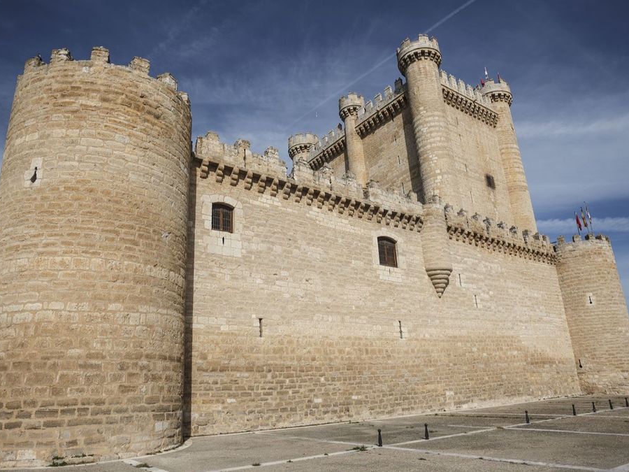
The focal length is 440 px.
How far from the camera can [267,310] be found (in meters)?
12.0

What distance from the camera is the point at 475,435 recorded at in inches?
369

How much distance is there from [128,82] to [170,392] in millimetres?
6604

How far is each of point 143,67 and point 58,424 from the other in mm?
7497

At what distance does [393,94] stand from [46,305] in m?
20.6

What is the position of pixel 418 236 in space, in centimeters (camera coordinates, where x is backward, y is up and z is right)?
(-1747, 0, 398)

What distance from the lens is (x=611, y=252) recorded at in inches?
954

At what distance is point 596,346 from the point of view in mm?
22685

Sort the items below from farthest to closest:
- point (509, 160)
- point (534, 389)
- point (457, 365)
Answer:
point (509, 160) > point (534, 389) > point (457, 365)

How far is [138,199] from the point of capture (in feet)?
29.5

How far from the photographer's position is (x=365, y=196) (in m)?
16.1

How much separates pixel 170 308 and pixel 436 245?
1120 centimetres

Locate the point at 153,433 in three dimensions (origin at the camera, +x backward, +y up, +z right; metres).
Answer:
(-7.98, -3.63, -2.96)

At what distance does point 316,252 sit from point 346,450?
273 inches

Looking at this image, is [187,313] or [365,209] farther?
[365,209]

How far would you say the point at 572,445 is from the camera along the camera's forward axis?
8005 mm

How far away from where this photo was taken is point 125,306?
8206 millimetres

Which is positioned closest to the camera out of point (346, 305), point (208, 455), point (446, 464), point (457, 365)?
point (446, 464)

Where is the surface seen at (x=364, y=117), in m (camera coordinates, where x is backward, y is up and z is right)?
(-25.74, 6.82, 2.83)

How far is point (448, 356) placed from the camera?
1641cm

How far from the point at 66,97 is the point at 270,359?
25.6ft

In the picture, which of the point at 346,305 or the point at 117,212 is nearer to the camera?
the point at 117,212
